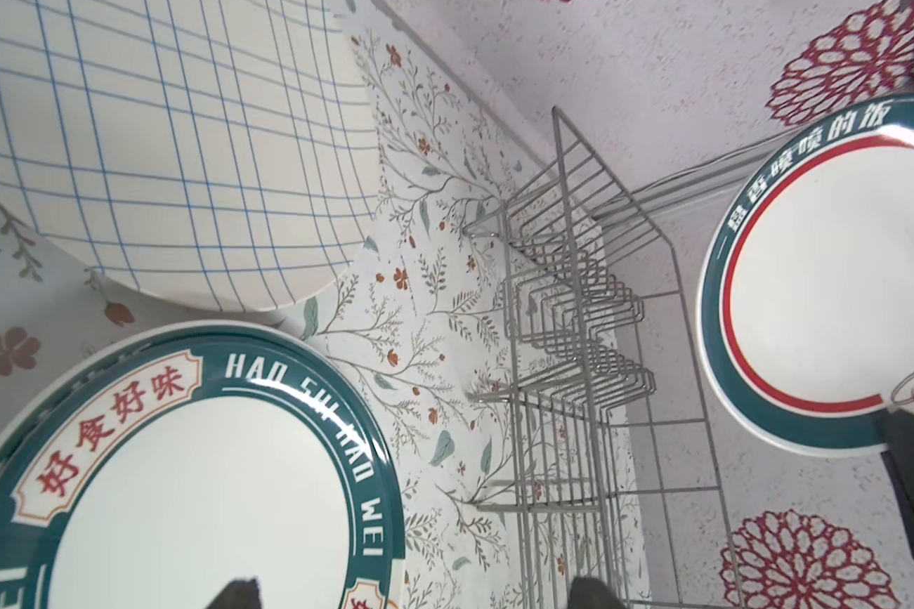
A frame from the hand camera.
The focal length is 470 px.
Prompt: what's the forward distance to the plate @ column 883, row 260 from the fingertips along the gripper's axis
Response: I'd say 176 mm.

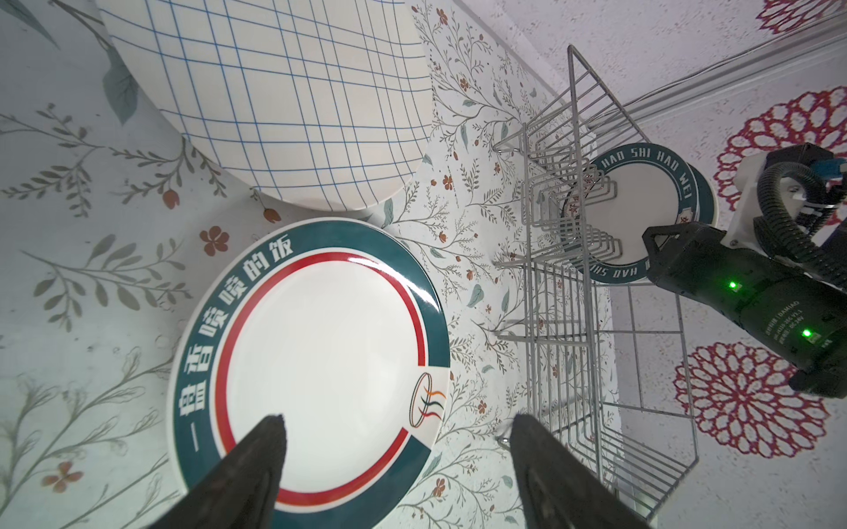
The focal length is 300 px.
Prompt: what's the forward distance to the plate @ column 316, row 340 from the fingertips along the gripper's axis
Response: I'd say 104 mm.

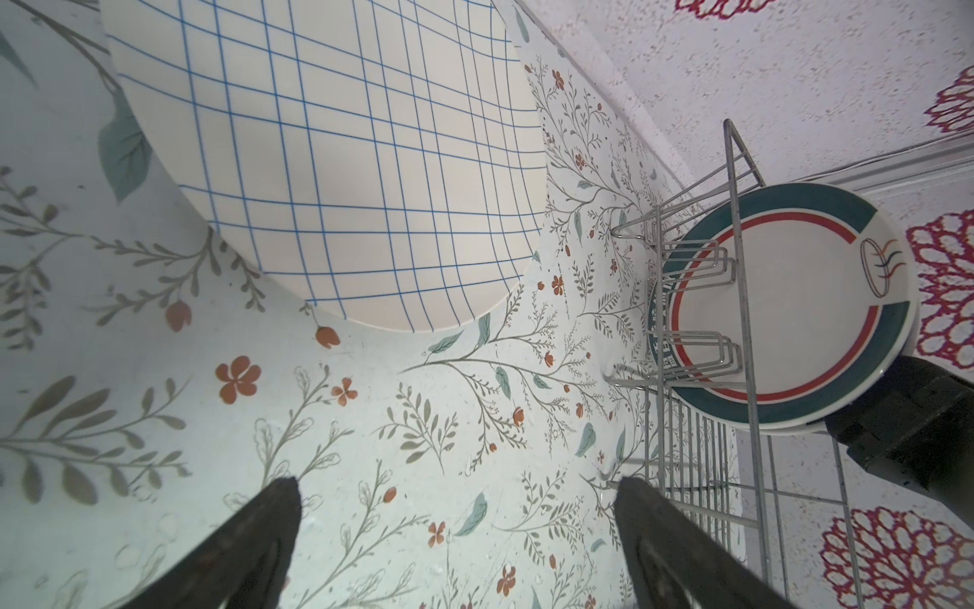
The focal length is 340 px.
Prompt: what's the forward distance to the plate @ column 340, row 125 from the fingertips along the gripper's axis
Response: I'd say 130 mm.

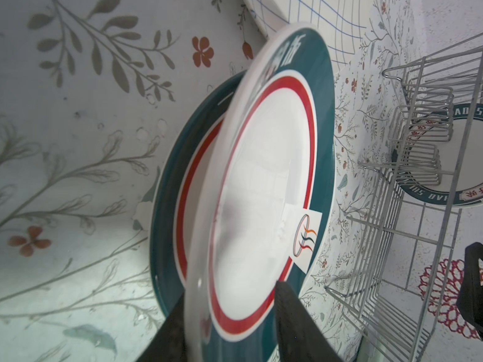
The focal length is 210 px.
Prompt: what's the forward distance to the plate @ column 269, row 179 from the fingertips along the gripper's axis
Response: I'd say 68 mm.

